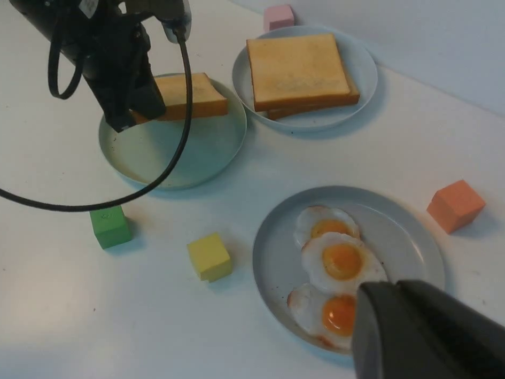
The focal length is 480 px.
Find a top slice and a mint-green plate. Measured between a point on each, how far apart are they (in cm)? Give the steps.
Top slice: pixel (295, 63), depth ≈ 61.7 cm
Mint-green plate: pixel (139, 148), depth ≈ 60.7 cm
Difference in the image plane ≈ 22.6 cm
Depth difference = 61.7 − 60.7 = 1.0 cm
Straight-line distance = √(difference in the image plane² + depth difference²) = √(22.6² + 1.0²) = 22.6 cm
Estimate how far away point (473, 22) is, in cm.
53.1
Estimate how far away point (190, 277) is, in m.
0.51
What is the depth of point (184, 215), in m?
0.55
